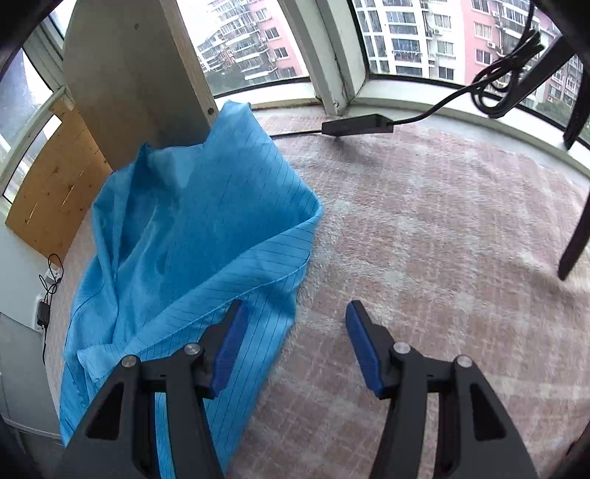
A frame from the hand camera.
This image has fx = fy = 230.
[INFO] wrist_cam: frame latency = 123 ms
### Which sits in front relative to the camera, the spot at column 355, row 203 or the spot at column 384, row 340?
the spot at column 384, row 340

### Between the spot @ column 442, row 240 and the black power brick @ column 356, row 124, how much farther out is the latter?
roughly 3 cm

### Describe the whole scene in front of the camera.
Two black gripper fingers with blue pads reach over a surface covered in checked fabric, with a crumpled striped cloth on the left. A black cable with a small box on it lies near the windows, and a wooden panel stands at the left. Apartment buildings can be seen outside.

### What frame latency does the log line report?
The log line reports a frame latency of 123 ms.

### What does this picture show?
A two-fingered gripper is held over a checked cloth surface beside a window, with a crumpled piece of fabric lying on it.

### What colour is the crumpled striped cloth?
Bright blue

